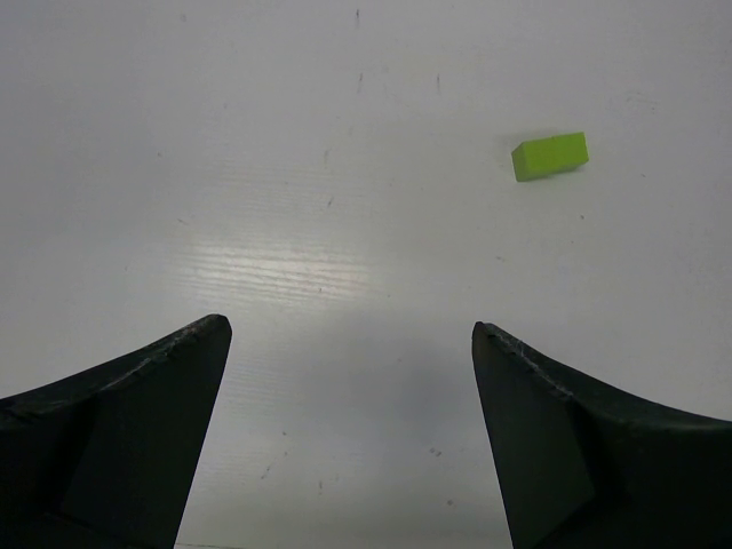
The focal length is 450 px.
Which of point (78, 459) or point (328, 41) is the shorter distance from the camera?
Point (78, 459)

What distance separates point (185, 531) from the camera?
33.5 cm

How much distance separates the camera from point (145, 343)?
34.4 cm

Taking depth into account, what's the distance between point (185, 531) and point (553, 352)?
31.5 cm

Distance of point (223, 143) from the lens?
35.7 cm

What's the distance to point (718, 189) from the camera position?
37.4 cm

